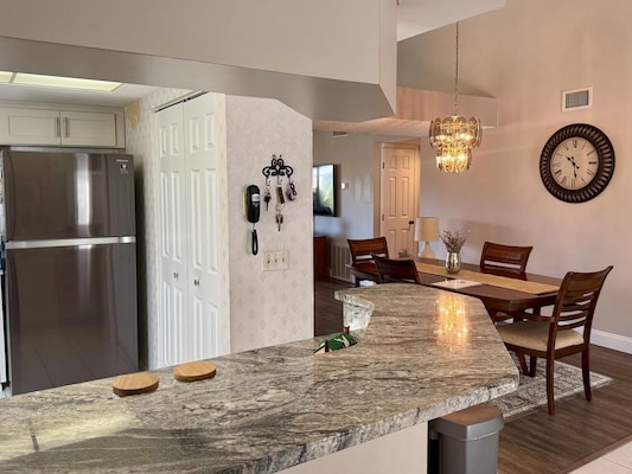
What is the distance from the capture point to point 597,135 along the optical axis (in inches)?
181

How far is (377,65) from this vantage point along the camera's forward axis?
113 centimetres

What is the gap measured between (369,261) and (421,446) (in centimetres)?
393

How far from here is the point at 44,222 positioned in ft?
10.9

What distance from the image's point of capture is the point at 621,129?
445 cm

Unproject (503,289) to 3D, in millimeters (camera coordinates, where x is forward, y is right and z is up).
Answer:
(3730, 1375, -386)

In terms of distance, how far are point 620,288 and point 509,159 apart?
5.53 ft

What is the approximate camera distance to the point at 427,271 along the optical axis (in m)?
4.54

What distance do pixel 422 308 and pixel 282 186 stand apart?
1205mm

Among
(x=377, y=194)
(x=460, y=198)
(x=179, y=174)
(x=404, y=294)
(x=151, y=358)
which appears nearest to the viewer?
(x=404, y=294)

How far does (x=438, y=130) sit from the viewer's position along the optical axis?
4.45m

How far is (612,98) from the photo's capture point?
14.8 ft

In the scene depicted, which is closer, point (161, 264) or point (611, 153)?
point (161, 264)

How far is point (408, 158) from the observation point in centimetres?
786

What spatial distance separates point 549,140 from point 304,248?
333 cm

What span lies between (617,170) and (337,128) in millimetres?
2663

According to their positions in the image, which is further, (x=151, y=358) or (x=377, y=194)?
(x=377, y=194)

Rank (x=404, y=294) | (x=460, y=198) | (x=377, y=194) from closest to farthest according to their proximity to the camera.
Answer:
1. (x=404, y=294)
2. (x=460, y=198)
3. (x=377, y=194)

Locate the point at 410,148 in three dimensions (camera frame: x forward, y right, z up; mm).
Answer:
(7837, 1476, 1378)

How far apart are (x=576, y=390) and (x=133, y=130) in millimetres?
3870

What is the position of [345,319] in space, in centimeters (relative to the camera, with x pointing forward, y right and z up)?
(224, 13, -36)

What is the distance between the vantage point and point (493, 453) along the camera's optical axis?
135cm

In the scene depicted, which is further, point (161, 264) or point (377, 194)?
point (377, 194)
